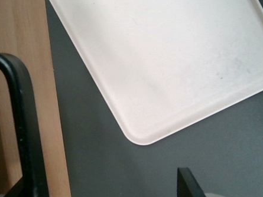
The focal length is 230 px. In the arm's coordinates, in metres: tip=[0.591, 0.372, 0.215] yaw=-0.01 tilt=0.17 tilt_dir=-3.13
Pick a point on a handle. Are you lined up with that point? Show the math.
Handle: pixel (28, 128)
Spot straight below the gripper: (140, 107)
Error right in the picture ≈ -0.030 m
Error up in the picture ≈ 0.041 m (measured in the arm's xy plane; from this camera angle, the point appears below the landing spot)
Picture right, in the arm's axes = (cos(yaw), sin(yaw)) = (cos(-0.01), sin(-0.01)) = (1.000, -0.010)
Picture up, in the arm's axes = (-sin(yaw), cos(yaw)) = (0.010, 1.000)
Move = error right · picture right + error up · picture up = -0.030 · (1.000, -0.010) + 0.041 · (0.010, 1.000) = (-0.030, 0.041) m
New position = tip + move = (0.591, 0.372) + (-0.030, 0.041) = (0.561, 0.413) m
Length of the move = √((-0.030)² + 0.041²) = 0.051 m
Lined up (within 0.02 m)? 0.051 ≥ 0.02, so no
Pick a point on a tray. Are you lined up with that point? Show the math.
Tray: pixel (166, 41)
Spot straight below the gripper: (140, 107)
Error right in the picture ≈ 0.043 m
Error up in the picture ≈ 0.105 m
Picture right, in the arm's axes = (cos(yaw), sin(yaw)) = (cos(-0.01), sin(-0.01)) = (1.000, -0.010)
Picture up, in the arm's axes = (-sin(yaw), cos(yaw)) = (0.010, 1.000)
Move = error right · picture right + error up · picture up = 0.043 · (1.000, -0.010) + 0.105 · (0.010, 1.000) = (0.044, 0.105) m
New position = tip + move = (0.591, 0.372) + (0.044, 0.105) = (0.635, 0.477) m
Length of the move = √(0.044² + 0.105²) = 0.114 m
Lined up (within 0.02 m)? 0.114 ≥ 0.02, so no
